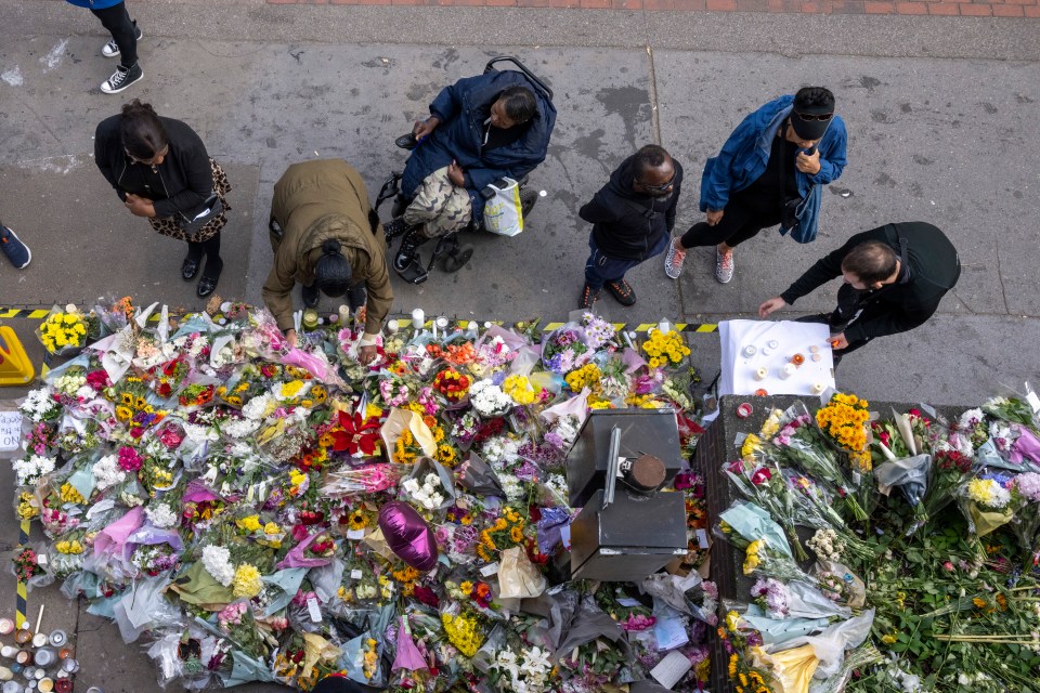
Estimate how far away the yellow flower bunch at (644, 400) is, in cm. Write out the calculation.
Edges: (625, 401), (663, 402)
Physical size ≈ 22.2 cm
Size in the image = sqrt((663 - 625)^2 + (402 - 401)^2) = 38 px
Focal length ≈ 730 px
Distance = focal length * physical size / size in the image = 730 * 22.2 / 38 = 426.5 cm
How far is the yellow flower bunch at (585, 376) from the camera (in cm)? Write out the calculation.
Edges: (564, 377), (601, 377)
Physical size ≈ 21.4 cm
Size in the image = 601 - 564 = 37 px
Distance = focal length * physical size / size in the image = 730 * 21.4 / 37 = 422.2 cm
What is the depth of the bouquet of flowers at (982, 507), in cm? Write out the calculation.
Edges: (982, 478), (982, 536)
Physical size ≈ 26.9 cm
Size in the image = 536 - 478 = 58 px
Distance = focal length * physical size / size in the image = 730 * 26.9 / 58 = 338.6 cm
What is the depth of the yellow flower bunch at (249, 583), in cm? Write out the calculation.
Edges: (247, 564), (247, 599)
Physical size ≈ 17.8 cm
Size in the image = 599 - 564 = 35 px
Distance = focal length * physical size / size in the image = 730 * 17.8 / 35 = 371.3 cm
